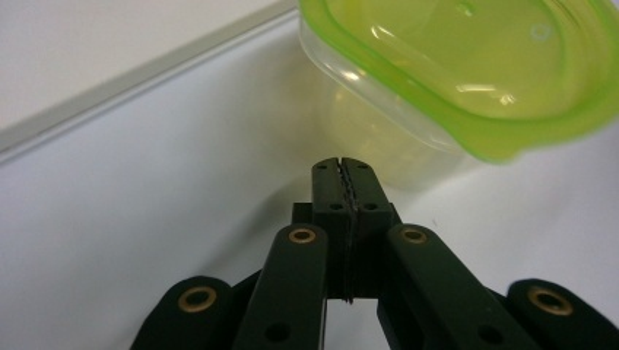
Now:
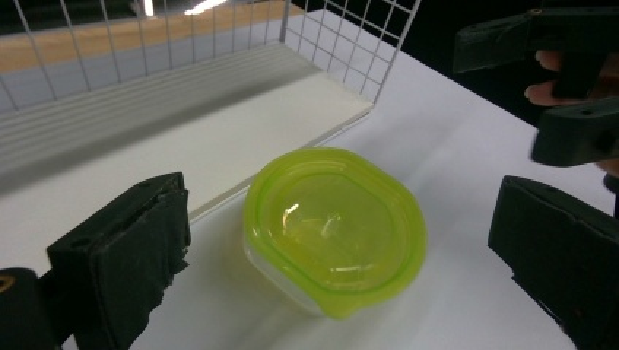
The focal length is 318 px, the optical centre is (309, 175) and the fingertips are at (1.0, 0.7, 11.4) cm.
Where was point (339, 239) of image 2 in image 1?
[470, 44]
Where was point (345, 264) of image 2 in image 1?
[483, 82]
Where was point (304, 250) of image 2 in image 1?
[407, 53]
